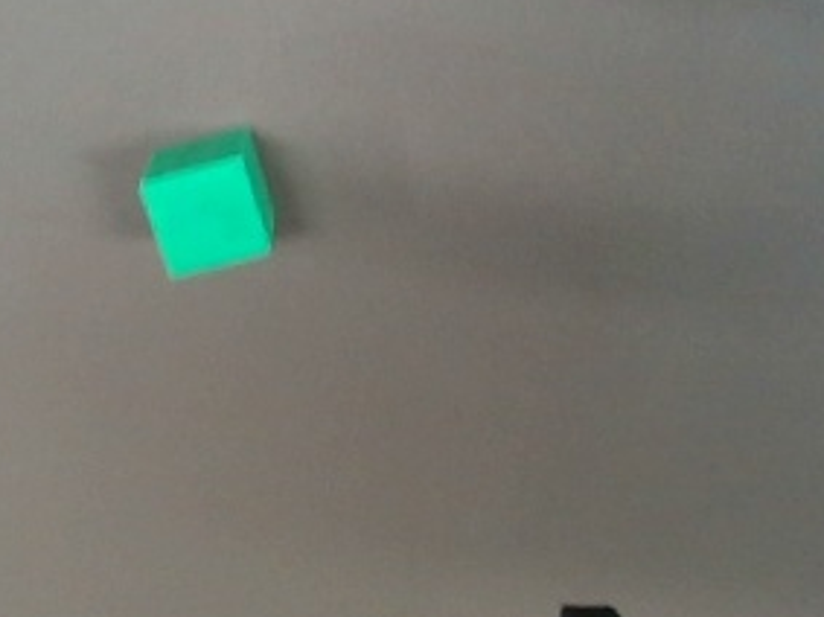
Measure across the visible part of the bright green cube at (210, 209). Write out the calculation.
Actual size ≈ 4.2 cm
Opposite edges: (191, 141), (227, 267)
Size in pixels = √((227 - 191)² + (267 - 141)²) = 131 px
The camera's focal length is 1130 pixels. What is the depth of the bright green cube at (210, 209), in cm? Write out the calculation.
Distance = focal length × actual size / size in pixels = 1130 × 4.2 / 131 = 36.2 cm
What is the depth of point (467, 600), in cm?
44.9
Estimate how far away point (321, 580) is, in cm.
44.7
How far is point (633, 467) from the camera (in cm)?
42.3
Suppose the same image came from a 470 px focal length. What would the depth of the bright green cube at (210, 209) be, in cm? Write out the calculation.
Distance = focal length × actual size / size in pixels = 470 × 4.2 / 131 = 15.1 cm
